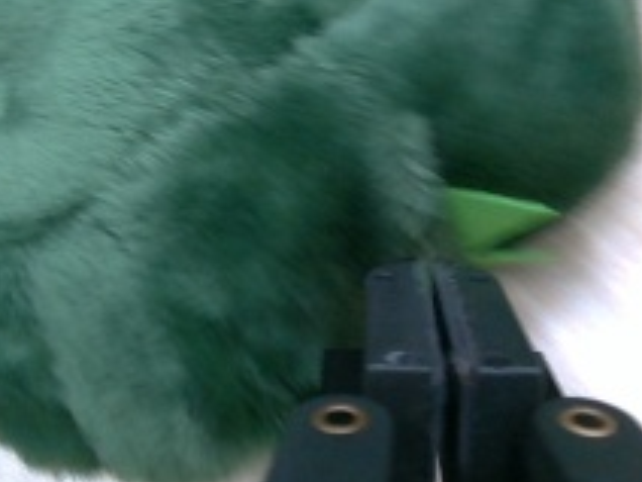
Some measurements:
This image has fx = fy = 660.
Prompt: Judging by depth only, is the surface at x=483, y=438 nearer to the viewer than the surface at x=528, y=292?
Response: yes

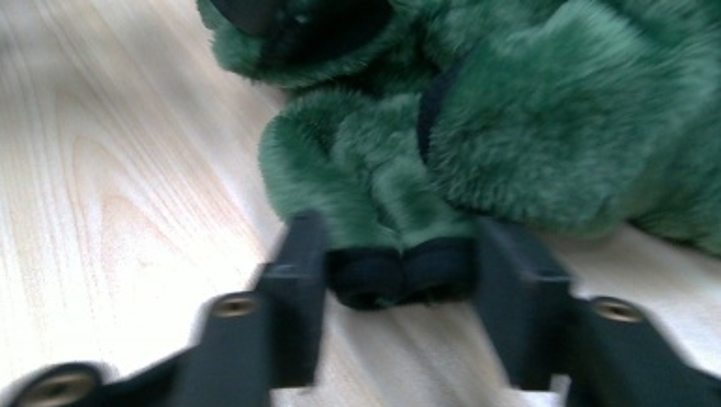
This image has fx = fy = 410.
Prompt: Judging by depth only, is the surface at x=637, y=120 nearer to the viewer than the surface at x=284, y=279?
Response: no

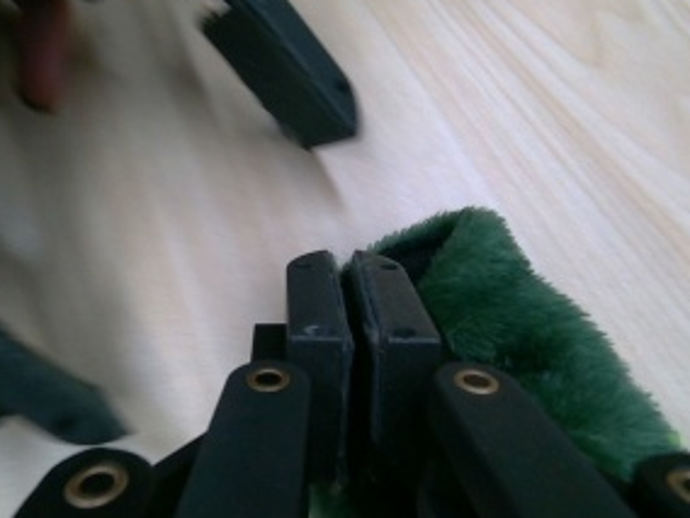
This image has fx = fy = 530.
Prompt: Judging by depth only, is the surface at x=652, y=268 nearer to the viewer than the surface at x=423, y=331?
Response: no

